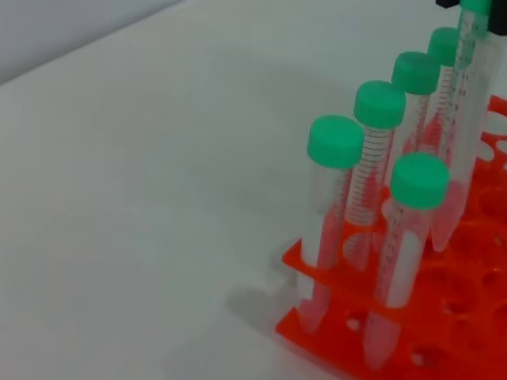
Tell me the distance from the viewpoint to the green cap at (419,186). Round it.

0.24 m

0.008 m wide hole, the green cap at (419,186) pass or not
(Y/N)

N

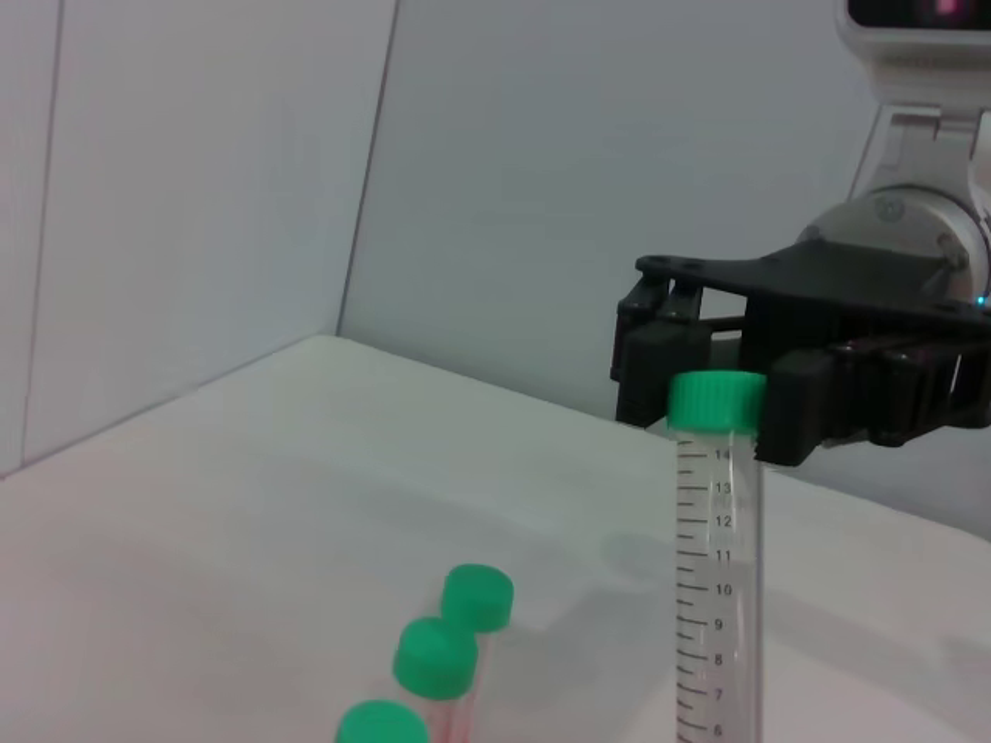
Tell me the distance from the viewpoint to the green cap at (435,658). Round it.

0.23 m

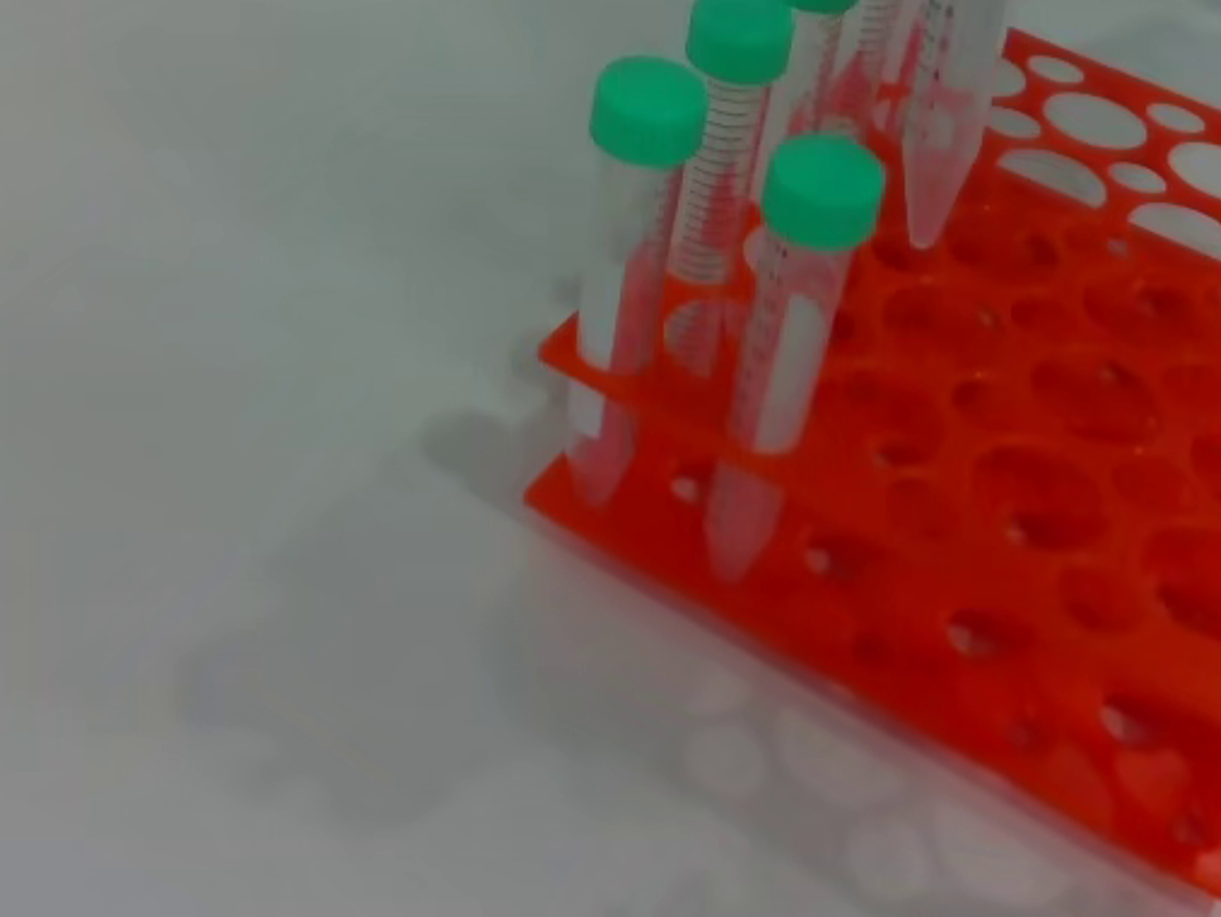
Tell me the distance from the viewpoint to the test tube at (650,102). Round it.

0.26 m

